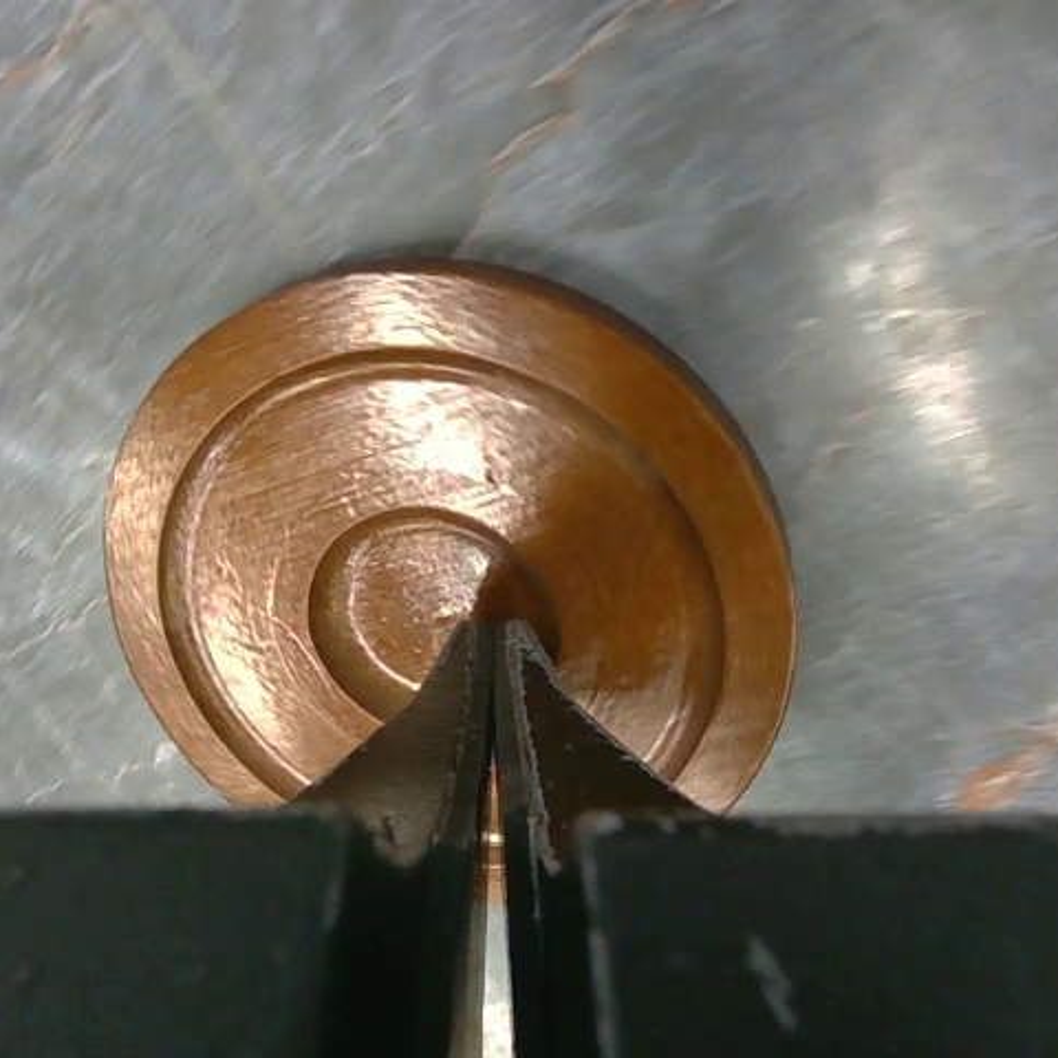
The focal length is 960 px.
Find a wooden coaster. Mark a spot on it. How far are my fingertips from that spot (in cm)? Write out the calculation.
Where the fingertips would meet: pixel (497, 642), depth ≈ 14.9 cm
Wooden coaster: pixel (428, 450), depth ≈ 13.6 cm
Forward = object depth - fingertip depth = 13.6 - 14.9 = -1.3 cm
Right of the fingertips ≈ -1.0 cm
Down from the fingertips ≈ -2.9 cm
Total distance = √(forward² + right² + down²) = √((-1.3)² + (-1.0)² + (-2.9)²) = 3.3 cm
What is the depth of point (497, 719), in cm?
10.4
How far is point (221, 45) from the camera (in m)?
0.128
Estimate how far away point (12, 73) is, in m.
0.136
